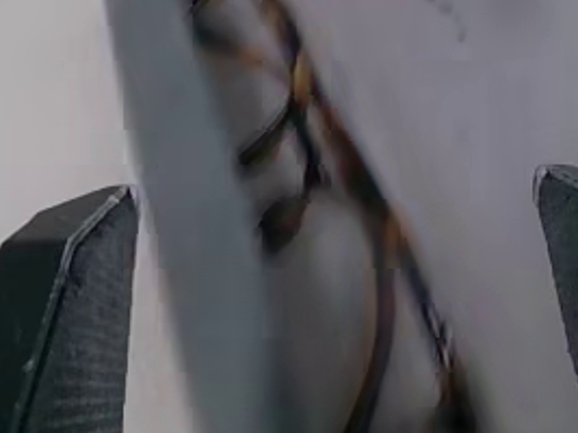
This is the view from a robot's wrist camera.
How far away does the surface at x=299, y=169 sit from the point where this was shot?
approximately 191 mm
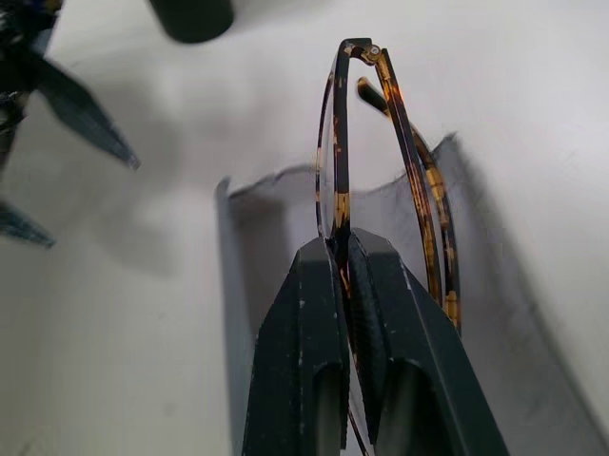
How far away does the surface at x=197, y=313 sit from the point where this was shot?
approximately 176 mm
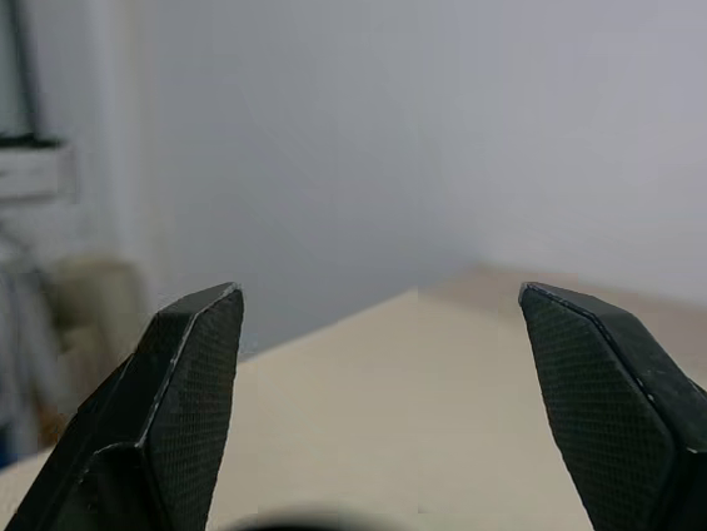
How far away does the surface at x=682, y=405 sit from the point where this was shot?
approximately 63 mm
